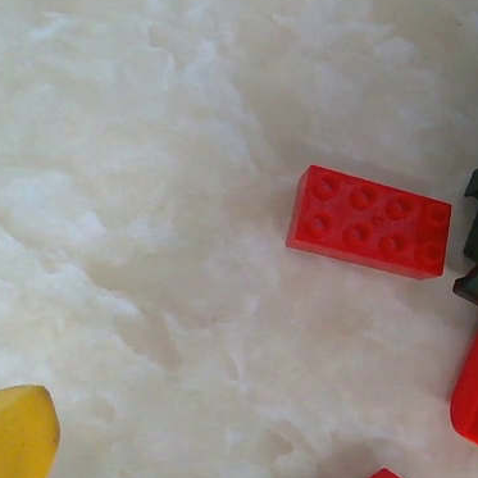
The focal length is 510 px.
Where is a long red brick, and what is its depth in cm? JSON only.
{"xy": [369, 221], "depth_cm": 20.3}
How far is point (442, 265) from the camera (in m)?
0.208
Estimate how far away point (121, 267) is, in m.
0.196
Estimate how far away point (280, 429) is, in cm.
19.9
